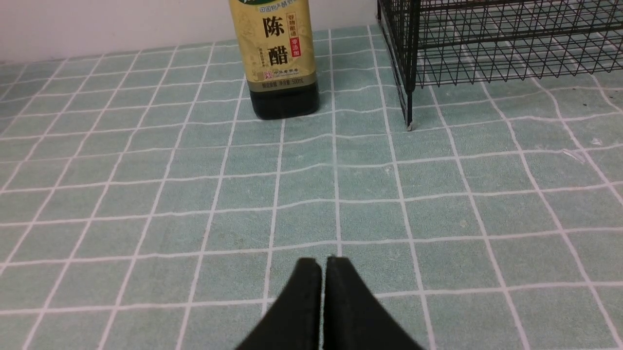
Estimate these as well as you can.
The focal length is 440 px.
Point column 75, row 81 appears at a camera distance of 50.9 centimetres.
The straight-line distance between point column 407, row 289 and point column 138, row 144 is 27.3 centimetres.
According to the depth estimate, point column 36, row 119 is 44.8 centimetres from the camera.
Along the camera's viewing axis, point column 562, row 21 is 51.6 centimetres out.
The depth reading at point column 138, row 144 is 39.7 centimetres.
